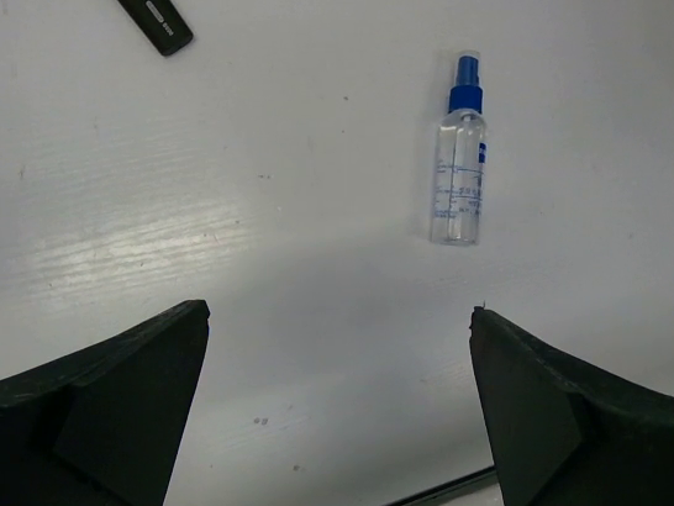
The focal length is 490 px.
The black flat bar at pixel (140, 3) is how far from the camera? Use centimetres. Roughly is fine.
29 centimetres

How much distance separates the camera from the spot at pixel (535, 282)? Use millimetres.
353 millimetres

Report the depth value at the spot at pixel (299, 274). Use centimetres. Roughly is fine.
32 centimetres

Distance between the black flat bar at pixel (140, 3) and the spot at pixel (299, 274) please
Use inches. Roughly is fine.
7 inches

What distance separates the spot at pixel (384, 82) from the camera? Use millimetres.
334 millimetres

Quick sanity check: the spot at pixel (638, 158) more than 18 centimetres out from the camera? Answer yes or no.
yes

